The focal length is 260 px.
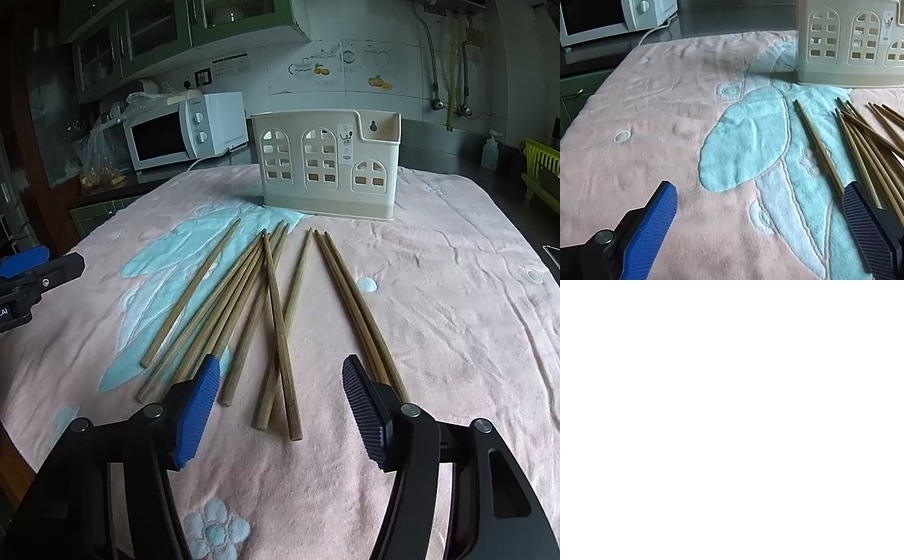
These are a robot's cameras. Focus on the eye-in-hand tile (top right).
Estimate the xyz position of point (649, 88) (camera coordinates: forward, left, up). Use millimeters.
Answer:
(405, 140, 83)

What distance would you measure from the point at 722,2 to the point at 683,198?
3.370ft

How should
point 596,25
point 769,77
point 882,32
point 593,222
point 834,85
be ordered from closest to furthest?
point 593,222 → point 882,32 → point 834,85 → point 769,77 → point 596,25

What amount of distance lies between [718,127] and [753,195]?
0.357 ft

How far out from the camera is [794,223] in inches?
7.84

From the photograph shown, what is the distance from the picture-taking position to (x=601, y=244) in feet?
0.23

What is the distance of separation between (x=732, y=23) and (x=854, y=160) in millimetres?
641

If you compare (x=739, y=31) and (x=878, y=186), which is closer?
(x=878, y=186)

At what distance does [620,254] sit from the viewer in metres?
0.07

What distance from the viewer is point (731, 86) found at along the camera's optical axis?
0.38 meters

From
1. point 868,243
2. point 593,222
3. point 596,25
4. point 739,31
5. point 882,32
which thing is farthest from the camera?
point 596,25

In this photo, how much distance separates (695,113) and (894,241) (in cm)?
29.4

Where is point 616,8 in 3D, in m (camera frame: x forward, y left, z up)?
(0.711, 0.400, 0.425)

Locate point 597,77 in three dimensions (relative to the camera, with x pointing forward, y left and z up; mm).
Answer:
(682, 414, 177)

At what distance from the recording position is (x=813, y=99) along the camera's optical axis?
33.6 centimetres

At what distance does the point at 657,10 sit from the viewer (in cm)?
73.8

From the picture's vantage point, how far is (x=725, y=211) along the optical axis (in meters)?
0.21

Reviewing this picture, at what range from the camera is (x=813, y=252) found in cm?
17.6

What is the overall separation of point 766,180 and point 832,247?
3.50 inches

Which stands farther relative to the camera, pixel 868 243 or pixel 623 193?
pixel 623 193

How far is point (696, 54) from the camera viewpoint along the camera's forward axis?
511 mm

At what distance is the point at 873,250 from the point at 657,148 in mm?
250
